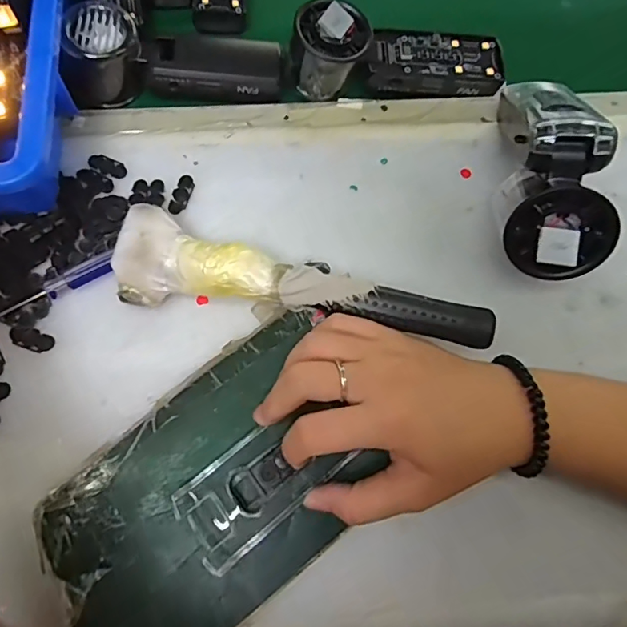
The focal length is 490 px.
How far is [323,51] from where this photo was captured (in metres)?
0.329

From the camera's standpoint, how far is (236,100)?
1.169ft

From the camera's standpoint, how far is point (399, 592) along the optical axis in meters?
0.283

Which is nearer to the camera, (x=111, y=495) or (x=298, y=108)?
(x=111, y=495)

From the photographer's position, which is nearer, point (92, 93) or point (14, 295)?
point (14, 295)

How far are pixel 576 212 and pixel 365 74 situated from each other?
0.589 ft

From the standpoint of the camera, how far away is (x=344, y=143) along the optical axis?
35.3 cm

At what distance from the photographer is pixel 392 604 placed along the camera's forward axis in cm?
28.1

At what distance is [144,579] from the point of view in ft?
0.844

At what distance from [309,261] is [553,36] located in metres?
0.792

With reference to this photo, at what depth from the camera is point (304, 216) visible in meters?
0.333

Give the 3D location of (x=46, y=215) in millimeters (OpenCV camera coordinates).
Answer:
(-185, -69, 314)

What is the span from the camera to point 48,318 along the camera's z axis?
0.980 ft

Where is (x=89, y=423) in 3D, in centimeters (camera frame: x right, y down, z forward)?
(-13.4, 6.3, 28.8)

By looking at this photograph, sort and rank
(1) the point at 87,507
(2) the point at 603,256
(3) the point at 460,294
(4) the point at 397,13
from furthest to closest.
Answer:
(4) the point at 397,13 > (3) the point at 460,294 > (2) the point at 603,256 > (1) the point at 87,507

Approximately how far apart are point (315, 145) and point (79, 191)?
172mm

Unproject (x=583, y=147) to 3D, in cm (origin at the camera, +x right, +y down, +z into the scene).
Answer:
(14.9, -9.4, 27.6)

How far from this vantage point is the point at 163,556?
0.855 feet

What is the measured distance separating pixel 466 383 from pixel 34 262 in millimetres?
273

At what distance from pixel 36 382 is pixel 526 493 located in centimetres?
29.2

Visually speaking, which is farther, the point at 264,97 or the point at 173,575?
the point at 264,97

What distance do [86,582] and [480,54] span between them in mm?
428

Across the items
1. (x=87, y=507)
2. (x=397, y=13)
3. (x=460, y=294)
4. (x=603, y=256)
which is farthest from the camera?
(x=397, y=13)
